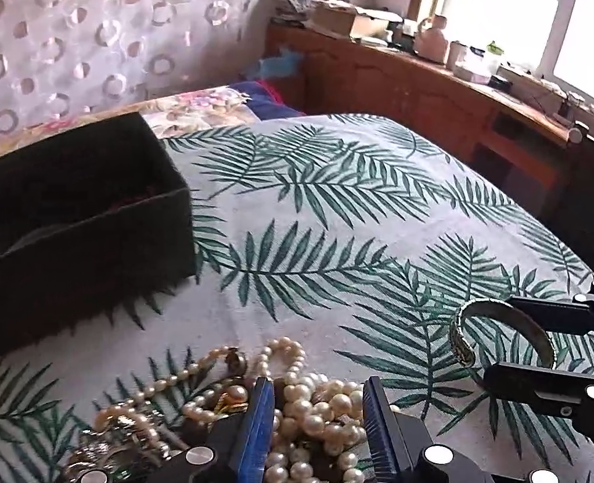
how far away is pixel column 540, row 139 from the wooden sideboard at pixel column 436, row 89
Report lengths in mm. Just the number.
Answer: 454
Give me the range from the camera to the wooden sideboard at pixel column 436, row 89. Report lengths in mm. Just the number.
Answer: 1240
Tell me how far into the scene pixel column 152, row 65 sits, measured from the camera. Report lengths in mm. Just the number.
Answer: 1735
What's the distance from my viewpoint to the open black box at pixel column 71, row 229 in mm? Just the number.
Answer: 129
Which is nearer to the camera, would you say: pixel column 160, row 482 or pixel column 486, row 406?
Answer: pixel column 160, row 482
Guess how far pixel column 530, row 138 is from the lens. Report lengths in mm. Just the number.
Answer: 994
